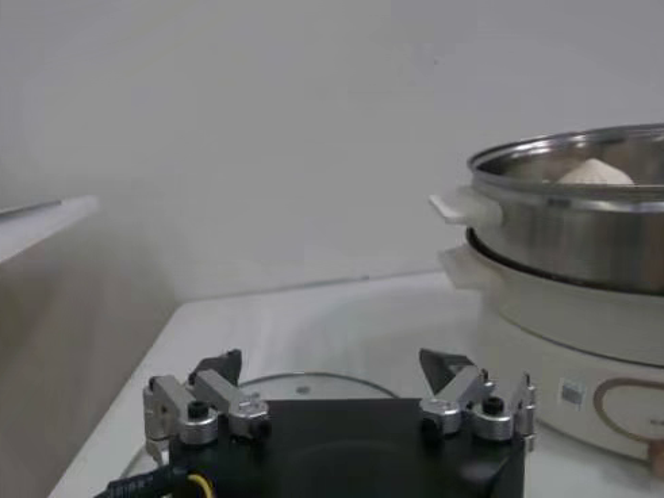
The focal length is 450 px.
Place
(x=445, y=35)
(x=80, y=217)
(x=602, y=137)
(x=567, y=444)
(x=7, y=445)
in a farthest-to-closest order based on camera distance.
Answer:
(x=7, y=445), (x=445, y=35), (x=80, y=217), (x=602, y=137), (x=567, y=444)

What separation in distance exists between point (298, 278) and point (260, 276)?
0.064 meters

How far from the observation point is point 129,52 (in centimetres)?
63.0

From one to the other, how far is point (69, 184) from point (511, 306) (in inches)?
26.12

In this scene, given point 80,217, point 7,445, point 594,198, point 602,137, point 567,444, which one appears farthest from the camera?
point 7,445

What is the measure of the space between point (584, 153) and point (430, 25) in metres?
0.284

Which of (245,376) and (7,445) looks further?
(7,445)

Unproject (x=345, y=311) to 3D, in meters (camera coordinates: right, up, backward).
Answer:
(0.019, -0.091, -0.649)

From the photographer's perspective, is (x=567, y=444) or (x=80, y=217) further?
(x=80, y=217)

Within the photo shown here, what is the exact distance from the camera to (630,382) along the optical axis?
0.324 meters

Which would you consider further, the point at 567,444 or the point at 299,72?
the point at 299,72

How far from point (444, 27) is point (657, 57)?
1.049ft

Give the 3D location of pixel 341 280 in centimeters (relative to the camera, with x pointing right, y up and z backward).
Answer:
(1.5, -5.4, -75.3)

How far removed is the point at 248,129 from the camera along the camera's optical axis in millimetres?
671

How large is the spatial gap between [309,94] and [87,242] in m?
0.436

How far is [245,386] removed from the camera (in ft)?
1.628

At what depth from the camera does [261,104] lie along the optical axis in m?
0.660

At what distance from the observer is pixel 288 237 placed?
728 millimetres

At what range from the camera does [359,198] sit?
711 millimetres

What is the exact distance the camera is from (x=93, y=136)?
664 millimetres

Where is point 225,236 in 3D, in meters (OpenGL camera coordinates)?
(-0.176, 0.021, -0.723)

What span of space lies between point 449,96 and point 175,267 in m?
0.512

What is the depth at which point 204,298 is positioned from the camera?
0.755 metres
